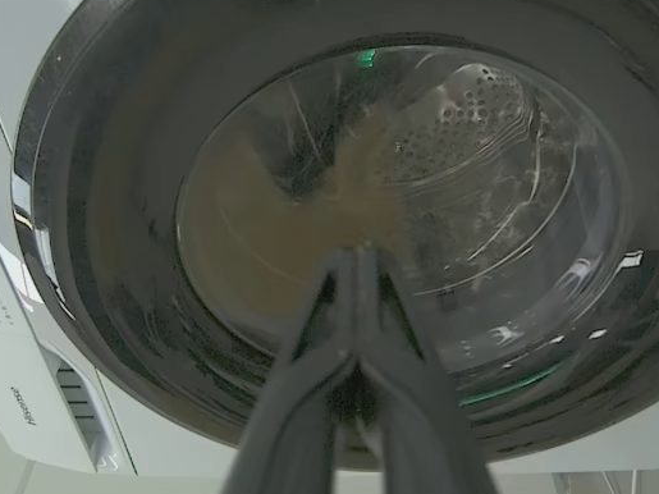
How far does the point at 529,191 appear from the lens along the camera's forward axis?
465 mm

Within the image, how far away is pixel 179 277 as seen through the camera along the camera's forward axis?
0.455 metres

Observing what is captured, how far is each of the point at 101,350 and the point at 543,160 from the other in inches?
13.77

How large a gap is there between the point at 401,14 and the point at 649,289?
273 millimetres

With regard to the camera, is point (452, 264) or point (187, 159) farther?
point (452, 264)

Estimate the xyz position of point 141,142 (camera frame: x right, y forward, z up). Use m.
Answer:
(-0.109, 0.365, 0.061)

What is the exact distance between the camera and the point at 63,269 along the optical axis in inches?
16.45

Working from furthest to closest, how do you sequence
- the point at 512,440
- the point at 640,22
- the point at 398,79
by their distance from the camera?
1. the point at 512,440
2. the point at 398,79
3. the point at 640,22

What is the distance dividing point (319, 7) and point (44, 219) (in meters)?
0.214

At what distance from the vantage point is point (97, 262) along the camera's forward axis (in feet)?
1.379

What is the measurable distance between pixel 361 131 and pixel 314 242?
0.100 meters

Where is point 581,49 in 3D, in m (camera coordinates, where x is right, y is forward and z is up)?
(0.133, 0.327, 0.106)

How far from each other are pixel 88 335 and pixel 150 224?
0.106 m

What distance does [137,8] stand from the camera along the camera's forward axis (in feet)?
1.000

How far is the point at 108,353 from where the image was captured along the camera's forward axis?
475 mm

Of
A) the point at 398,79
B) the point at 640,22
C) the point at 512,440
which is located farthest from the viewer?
the point at 512,440

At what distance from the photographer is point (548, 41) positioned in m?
0.326

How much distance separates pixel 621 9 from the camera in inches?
11.93

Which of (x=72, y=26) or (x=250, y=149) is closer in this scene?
(x=72, y=26)

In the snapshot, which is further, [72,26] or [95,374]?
[95,374]

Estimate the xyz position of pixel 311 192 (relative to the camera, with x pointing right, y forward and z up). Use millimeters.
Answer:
(-14, 462, 41)

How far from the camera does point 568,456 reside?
618 millimetres

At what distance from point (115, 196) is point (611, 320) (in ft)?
1.198
